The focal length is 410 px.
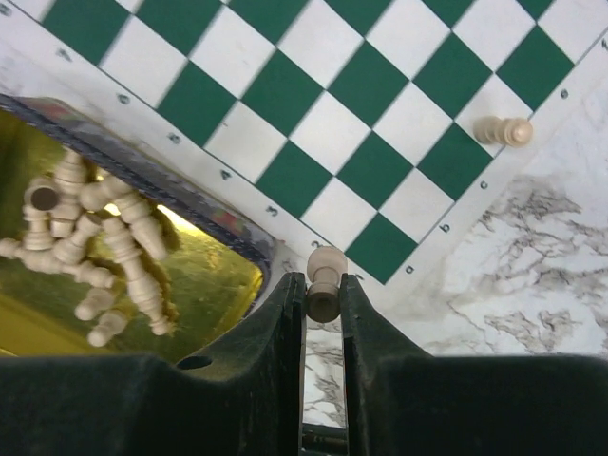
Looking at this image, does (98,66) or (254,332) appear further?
(98,66)

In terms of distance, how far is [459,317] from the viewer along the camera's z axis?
291 millimetres

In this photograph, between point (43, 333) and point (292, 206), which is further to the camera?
point (43, 333)

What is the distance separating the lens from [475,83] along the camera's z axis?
0.805ft

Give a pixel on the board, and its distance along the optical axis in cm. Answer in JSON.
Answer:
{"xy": [380, 105], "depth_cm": 25.0}

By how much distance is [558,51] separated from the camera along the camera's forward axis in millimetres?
239

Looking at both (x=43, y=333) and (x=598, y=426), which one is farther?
(x=43, y=333)

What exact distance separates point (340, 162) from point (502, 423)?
23.8 cm

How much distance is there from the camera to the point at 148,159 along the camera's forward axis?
25.7 centimetres

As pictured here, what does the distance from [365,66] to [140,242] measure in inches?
6.98

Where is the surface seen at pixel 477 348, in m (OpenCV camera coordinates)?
(0.130, 0.090, 0.298)

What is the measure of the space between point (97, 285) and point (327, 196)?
15.4 cm

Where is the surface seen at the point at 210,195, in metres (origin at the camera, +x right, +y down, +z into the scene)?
(-0.059, -0.021, 0.269)

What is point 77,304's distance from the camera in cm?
28.7

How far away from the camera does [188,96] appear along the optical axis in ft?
0.82

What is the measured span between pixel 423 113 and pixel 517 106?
6.1cm

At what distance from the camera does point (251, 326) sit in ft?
0.31

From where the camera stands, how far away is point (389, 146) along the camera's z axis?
25.7cm
